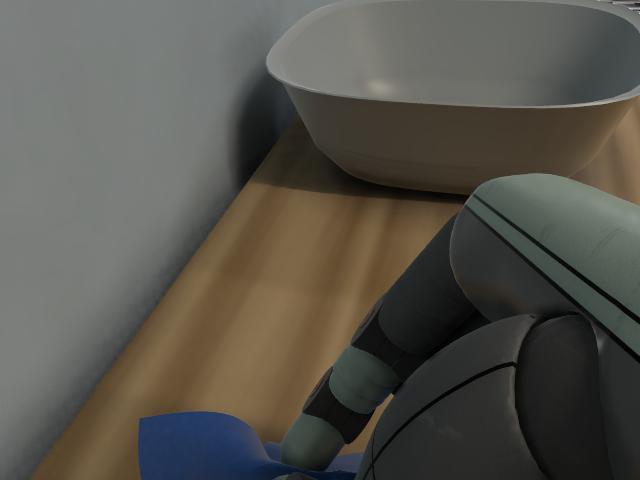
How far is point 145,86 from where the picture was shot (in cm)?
39.7

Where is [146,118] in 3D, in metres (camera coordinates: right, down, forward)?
(-0.115, -0.080, 0.402)

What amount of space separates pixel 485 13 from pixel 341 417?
0.494 m

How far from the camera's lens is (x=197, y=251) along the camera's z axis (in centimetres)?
45.7

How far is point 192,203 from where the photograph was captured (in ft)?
1.561

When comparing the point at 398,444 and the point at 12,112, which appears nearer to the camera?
the point at 398,444

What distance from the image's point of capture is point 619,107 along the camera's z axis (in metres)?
0.400

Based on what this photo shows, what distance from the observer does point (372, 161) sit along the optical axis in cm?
46.8

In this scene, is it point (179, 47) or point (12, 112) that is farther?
point (179, 47)

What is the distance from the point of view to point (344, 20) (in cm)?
58.8

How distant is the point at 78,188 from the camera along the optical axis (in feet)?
1.138

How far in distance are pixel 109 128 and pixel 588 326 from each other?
333 millimetres

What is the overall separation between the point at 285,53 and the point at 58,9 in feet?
0.726

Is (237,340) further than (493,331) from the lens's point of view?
Yes

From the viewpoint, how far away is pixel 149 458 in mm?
206

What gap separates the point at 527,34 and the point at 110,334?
1.482ft

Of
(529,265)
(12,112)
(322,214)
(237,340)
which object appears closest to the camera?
(529,265)

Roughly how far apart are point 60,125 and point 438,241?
0.807 feet

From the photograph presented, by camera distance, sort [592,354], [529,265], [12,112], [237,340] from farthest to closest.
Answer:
[237,340]
[12,112]
[529,265]
[592,354]

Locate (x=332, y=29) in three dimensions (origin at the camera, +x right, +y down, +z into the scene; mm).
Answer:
(12, -201, 581)

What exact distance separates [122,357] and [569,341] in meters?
0.334

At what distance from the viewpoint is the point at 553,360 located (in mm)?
87

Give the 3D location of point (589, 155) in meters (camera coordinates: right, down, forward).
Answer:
(0.194, -0.061, 0.439)
